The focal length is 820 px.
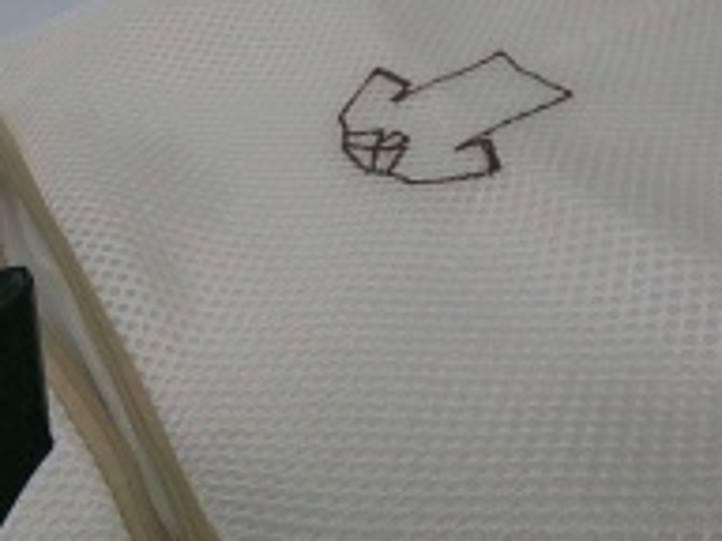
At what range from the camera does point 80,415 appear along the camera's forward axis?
0.179 m

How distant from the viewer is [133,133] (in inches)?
9.76

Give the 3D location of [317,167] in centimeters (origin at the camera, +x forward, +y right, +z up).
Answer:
(23.1, -1.2, 2.9)

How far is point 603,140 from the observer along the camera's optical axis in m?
0.225

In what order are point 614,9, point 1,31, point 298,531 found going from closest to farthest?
point 298,531 < point 614,9 < point 1,31

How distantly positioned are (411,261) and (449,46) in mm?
95

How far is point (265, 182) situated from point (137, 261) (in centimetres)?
4.2

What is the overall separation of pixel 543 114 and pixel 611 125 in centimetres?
1.9

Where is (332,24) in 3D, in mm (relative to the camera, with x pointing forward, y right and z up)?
(280, -10, 84)

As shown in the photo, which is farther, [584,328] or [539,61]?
[539,61]

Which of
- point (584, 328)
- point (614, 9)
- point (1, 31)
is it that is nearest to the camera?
point (584, 328)

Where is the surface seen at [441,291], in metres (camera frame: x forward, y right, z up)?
(0.195, 0.019, -0.005)

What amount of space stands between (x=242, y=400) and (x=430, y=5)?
6.53 inches

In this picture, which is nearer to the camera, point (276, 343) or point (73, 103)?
point (276, 343)

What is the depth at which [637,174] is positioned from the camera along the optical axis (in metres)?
0.214

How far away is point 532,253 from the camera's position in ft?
0.654

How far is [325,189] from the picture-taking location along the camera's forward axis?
0.736ft

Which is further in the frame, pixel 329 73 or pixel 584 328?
pixel 329 73

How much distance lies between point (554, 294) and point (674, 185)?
0.048 metres

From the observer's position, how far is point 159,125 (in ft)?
0.818

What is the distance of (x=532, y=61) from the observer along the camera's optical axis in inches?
10.02

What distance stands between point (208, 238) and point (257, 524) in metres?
0.084

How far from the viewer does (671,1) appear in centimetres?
26.7
